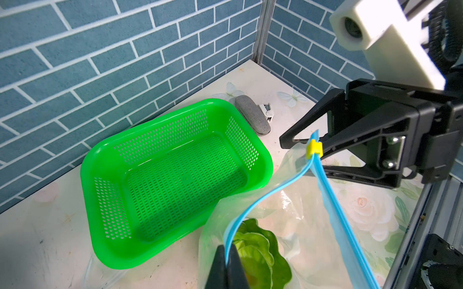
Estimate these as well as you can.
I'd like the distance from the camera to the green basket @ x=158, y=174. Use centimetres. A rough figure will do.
Roughly 43 cm.
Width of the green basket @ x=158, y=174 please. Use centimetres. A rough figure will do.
Best guess: 26 cm.
